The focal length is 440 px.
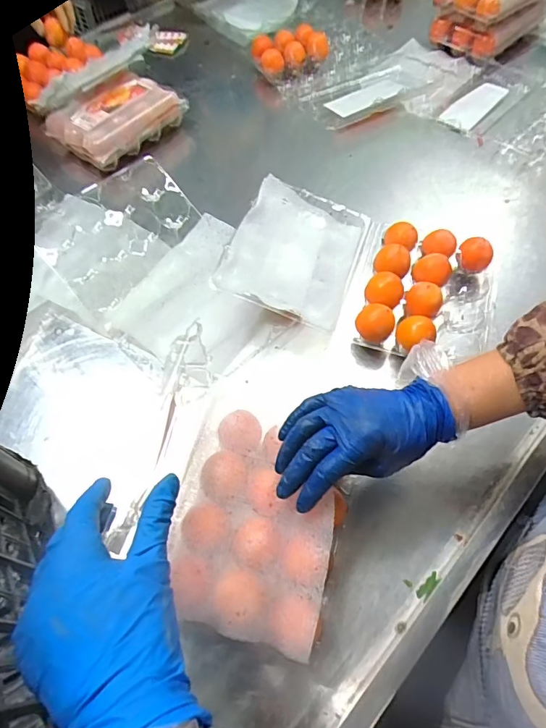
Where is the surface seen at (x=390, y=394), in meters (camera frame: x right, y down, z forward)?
(0.098, 0.026, 0.371)

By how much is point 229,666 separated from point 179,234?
483mm

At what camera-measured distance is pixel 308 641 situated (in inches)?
12.73

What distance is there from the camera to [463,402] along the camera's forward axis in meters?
0.35

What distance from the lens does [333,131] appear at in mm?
678

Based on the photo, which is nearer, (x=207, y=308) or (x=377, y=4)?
(x=207, y=308)

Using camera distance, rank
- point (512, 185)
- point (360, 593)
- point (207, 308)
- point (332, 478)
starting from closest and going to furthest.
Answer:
point (332, 478) < point (360, 593) < point (207, 308) < point (512, 185)

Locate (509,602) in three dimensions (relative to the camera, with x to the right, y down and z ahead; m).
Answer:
(0.173, 0.175, 0.325)

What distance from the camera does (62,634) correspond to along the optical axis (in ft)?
0.67

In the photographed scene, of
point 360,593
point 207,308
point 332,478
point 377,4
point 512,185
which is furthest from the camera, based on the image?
point 377,4

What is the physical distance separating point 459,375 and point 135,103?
61.1 centimetres

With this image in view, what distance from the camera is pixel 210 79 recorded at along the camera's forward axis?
0.81 metres

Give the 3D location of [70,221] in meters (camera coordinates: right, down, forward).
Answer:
(-0.249, -0.176, 0.545)

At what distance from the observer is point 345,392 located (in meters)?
0.37

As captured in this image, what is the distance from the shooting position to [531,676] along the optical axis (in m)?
0.28

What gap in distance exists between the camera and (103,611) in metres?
0.21

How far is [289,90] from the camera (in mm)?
735

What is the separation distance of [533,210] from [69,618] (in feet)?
2.33

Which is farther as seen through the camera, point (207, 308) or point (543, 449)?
point (207, 308)

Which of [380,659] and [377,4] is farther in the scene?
[377,4]

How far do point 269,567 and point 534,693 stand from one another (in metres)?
0.19

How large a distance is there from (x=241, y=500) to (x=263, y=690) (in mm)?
149

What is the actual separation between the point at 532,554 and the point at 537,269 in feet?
1.26
